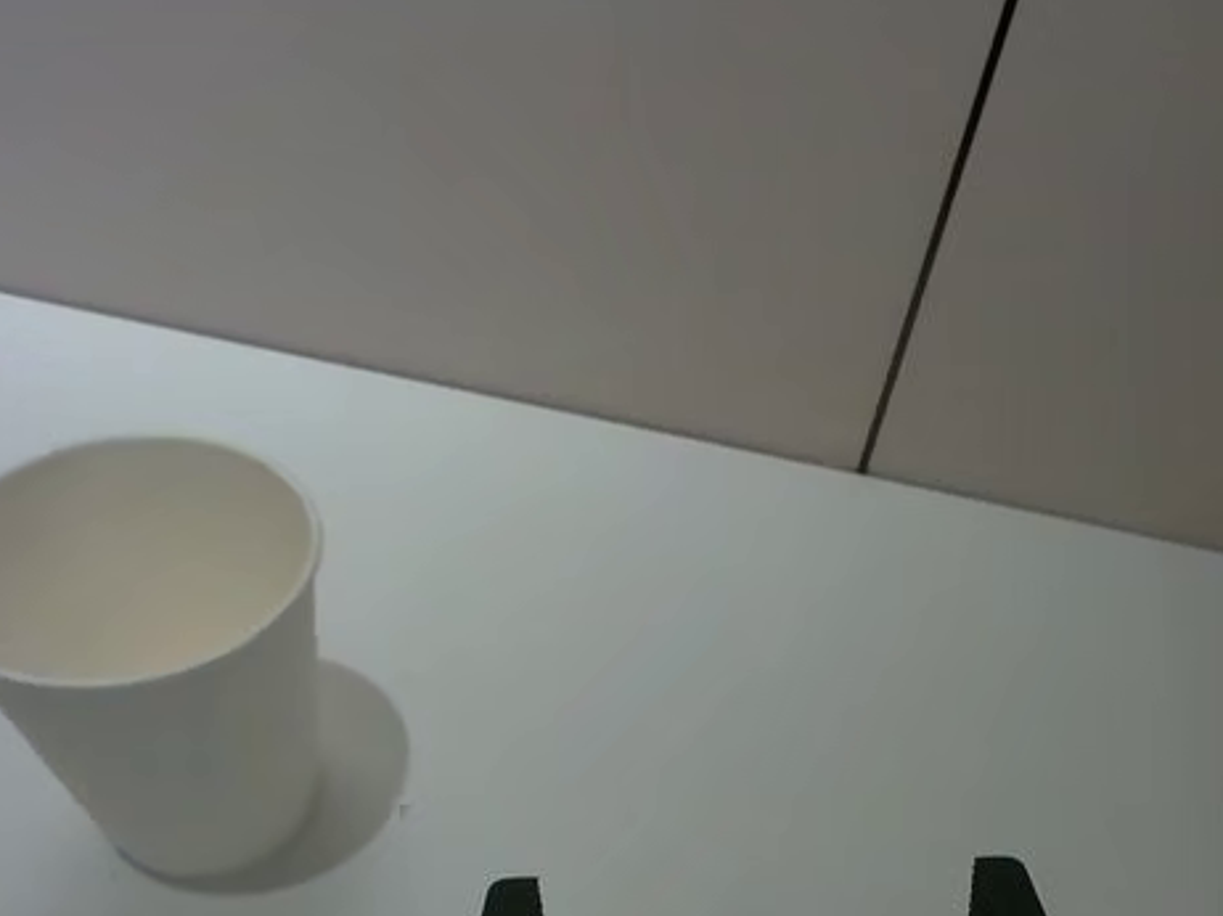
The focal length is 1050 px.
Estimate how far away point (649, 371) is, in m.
0.478
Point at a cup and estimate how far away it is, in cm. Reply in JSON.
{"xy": [123, 586], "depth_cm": 29.9}
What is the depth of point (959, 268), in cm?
42.3
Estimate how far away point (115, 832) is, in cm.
30.2
